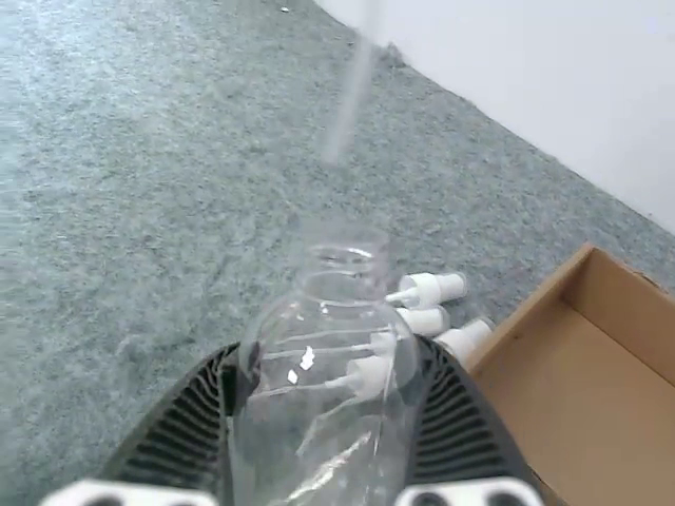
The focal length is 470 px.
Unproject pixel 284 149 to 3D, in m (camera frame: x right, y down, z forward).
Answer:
(-0.047, -0.079, 0.356)

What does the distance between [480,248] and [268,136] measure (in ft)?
0.583

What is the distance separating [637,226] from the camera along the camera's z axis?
385 mm

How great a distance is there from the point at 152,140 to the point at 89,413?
194mm

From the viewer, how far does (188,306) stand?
26.4cm

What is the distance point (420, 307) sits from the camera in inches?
11.09

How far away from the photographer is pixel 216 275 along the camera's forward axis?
0.278 meters

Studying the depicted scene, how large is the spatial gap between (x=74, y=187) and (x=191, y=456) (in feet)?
0.893

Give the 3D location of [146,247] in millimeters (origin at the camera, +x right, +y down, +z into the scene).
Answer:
(-119, -4, 283)

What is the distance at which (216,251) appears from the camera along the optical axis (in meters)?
0.289

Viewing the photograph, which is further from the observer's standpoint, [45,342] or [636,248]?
[636,248]

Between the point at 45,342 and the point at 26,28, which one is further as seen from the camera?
the point at 26,28

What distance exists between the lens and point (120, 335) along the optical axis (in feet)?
0.814

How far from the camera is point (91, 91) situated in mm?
360

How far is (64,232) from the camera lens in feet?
0.921

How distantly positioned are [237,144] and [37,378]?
0.648 ft
